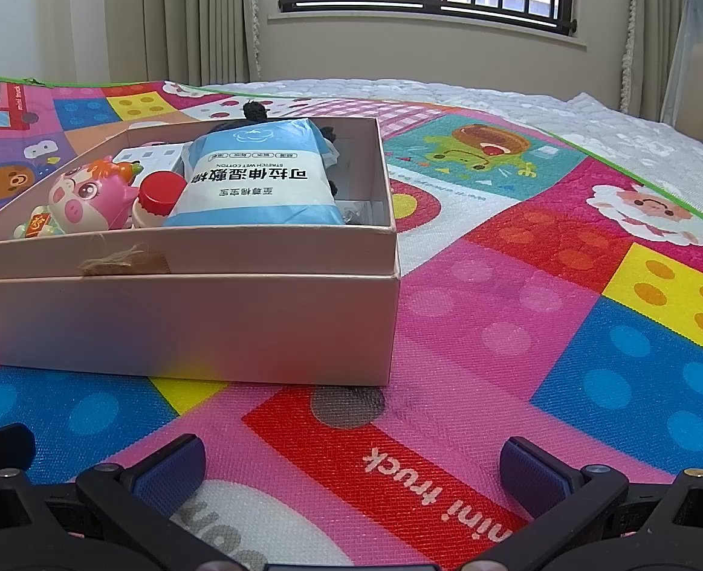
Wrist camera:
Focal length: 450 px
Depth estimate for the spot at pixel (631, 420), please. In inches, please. 5.7 in
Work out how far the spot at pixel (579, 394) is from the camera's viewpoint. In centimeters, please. 16.0 cm
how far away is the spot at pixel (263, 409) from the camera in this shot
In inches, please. 6.3 in
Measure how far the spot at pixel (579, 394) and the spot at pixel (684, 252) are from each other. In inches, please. 7.9 in
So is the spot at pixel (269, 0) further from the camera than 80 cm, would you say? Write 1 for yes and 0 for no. 1
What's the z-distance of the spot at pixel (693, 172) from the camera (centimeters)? 56.4 cm
